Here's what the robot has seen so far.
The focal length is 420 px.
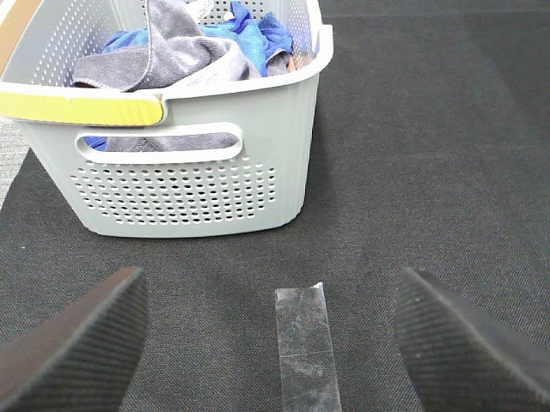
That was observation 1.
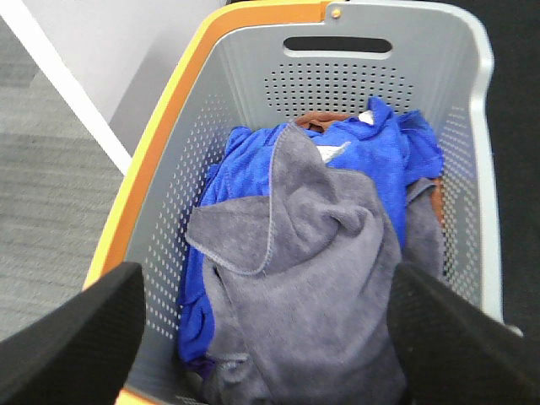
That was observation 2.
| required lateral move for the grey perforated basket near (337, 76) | right |
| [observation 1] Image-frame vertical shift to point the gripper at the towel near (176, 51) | up |
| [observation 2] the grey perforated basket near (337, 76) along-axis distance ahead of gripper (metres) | 0.39 |
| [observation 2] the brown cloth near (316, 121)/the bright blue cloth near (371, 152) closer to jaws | bright blue cloth |
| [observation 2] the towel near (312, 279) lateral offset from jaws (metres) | right 0.04 |
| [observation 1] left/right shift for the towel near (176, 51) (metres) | left 0.09 |
